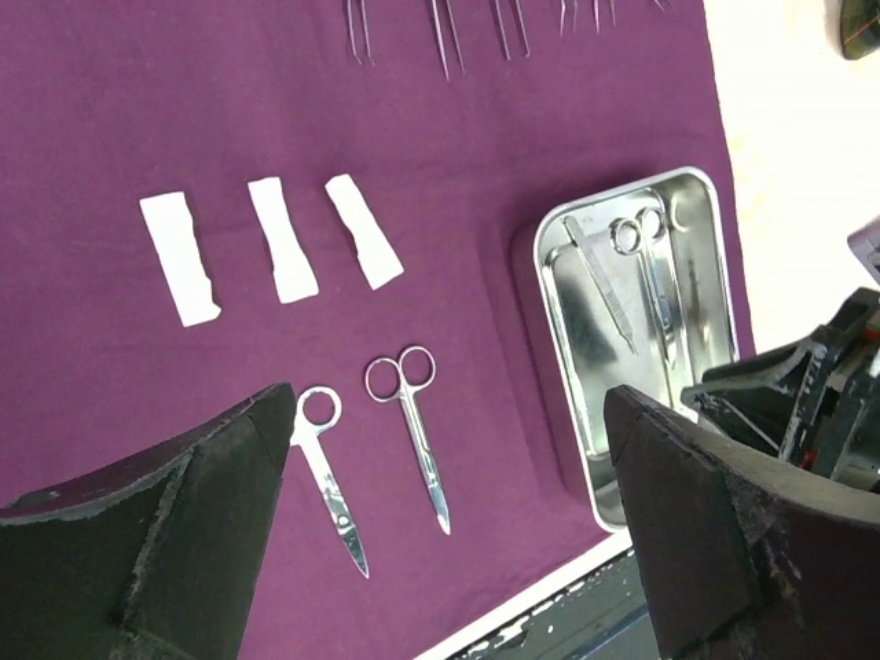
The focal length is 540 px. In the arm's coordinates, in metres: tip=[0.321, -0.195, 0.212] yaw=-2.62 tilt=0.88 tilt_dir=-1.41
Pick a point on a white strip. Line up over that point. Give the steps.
White strip: pixel (294, 275)
Going straight down, the gripper lands at: (331, 343)
Gap right in the image ≈ -0.021 m
Gap up in the image ≈ 0.041 m
Image right, in the arm's axes = (cos(yaw), sin(yaw)) = (cos(-2.62), sin(-2.62)) = (-0.867, -0.498)
Image up, in the arm's axes = (-sin(yaw), cos(yaw)) = (0.498, -0.867)
Move = gap right × image right + gap up × image up = -0.021 × (-0.867, -0.498) + 0.041 × (0.498, -0.867) = (0.039, -0.025) m
Goal = tip + move = (0.321, -0.195) + (0.039, -0.025) = (0.360, -0.220) m
Distance to move = √(0.039² + (-0.025)²) = 0.046 m
Already lined up (within 0.02 m)? 0.046 ≥ 0.02, so no
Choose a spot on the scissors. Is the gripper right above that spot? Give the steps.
Scissors: pixel (404, 392)
Going straight down, the gripper lands at: (331, 343)
Gap right in the image ≈ 0.048 m
Gap up in the image ≈ -0.035 m
Image right, in the arm's axes = (cos(yaw), sin(yaw)) = (cos(-2.62), sin(-2.62)) = (-0.867, -0.498)
Image up, in the arm's axes = (-sin(yaw), cos(yaw)) = (0.498, -0.867)
Move = gap right × image right + gap up × image up = 0.048 × (-0.867, -0.498) + (-0.035) × (0.498, -0.867) = (-0.059, 0.006) m
Goal = tip + move = (0.321, -0.195) + (-0.059, 0.006) = (0.262, -0.189) m
Distance to move = √((-0.059)² + 0.006²) = 0.059 m
Lined up (within 0.02 m)? 0.059 ≥ 0.02, so no
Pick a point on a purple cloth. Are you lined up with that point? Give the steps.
Purple cloth: pixel (132, 102)
Going straight down, the gripper lands at: (331, 343)
Gap right in the image ≈ -0.101 m
Gap up in the image ≈ 0.129 m
Image right, in the arm's axes = (cos(yaw), sin(yaw)) = (cos(-2.62), sin(-2.62)) = (-0.867, -0.498)
Image up, in the arm's axes = (-sin(yaw), cos(yaw)) = (0.498, -0.867)
Move = gap right × image right + gap up × image up = -0.101 × (-0.867, -0.498) + 0.129 × (0.498, -0.867) = (0.152, -0.062) m
Goal = tip + move = (0.321, -0.195) + (0.152, -0.062) = (0.473, -0.257) m
Distance to move = √(0.152² + (-0.062)²) = 0.164 m
Lined up (within 0.02 m)? 0.164 ≥ 0.02, so no
